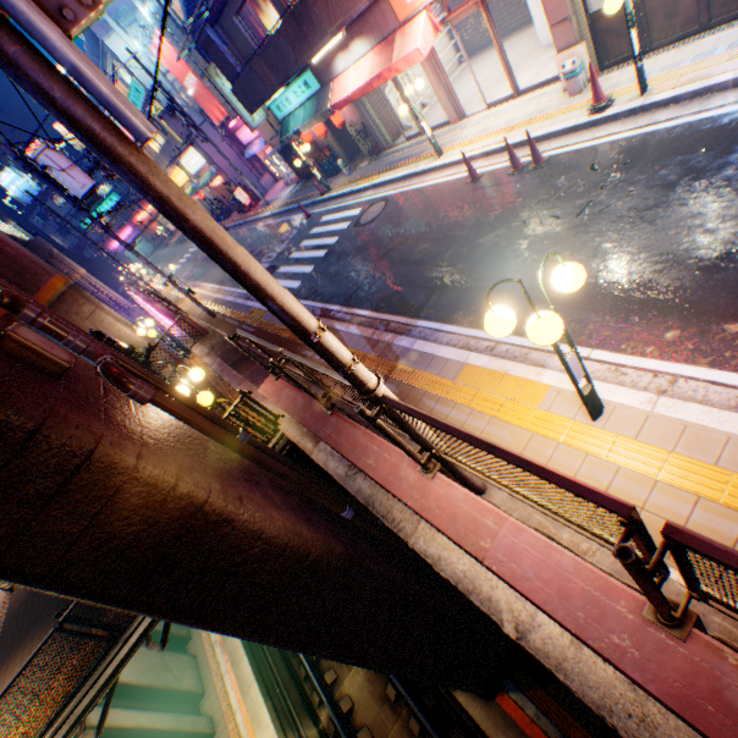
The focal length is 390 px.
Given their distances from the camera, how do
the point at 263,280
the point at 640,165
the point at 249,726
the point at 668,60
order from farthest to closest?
the point at 249,726 > the point at 668,60 > the point at 640,165 > the point at 263,280

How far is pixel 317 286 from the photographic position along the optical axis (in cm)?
1311

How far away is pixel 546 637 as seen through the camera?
3424 millimetres

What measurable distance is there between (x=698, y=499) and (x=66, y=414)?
5686 mm

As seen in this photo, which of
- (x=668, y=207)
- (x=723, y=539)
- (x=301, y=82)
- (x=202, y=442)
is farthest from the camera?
(x=301, y=82)

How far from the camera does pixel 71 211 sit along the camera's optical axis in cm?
6297

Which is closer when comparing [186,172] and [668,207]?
[668,207]

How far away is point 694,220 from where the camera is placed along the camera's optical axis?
5.63 meters

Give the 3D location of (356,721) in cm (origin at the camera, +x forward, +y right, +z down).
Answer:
(1100, -36, 1011)

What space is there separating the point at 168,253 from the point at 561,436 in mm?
59479

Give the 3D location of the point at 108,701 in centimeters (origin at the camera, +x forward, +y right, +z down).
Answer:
(819, -551, 704)

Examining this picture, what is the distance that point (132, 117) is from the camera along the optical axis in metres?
2.11

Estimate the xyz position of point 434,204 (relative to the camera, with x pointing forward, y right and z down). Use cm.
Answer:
(1132, 189, -471)

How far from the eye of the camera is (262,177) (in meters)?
29.4

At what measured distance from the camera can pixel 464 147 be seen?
11912mm

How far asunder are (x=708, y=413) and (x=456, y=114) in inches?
513

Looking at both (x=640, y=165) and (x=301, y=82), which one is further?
(x=301, y=82)

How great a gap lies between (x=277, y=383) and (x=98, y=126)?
235 inches

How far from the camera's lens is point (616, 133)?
8024mm

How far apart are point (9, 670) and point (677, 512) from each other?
14.2m

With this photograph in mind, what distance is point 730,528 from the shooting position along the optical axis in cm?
330

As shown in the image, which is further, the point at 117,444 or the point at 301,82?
the point at 301,82

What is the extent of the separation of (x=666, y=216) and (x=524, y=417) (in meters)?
3.96
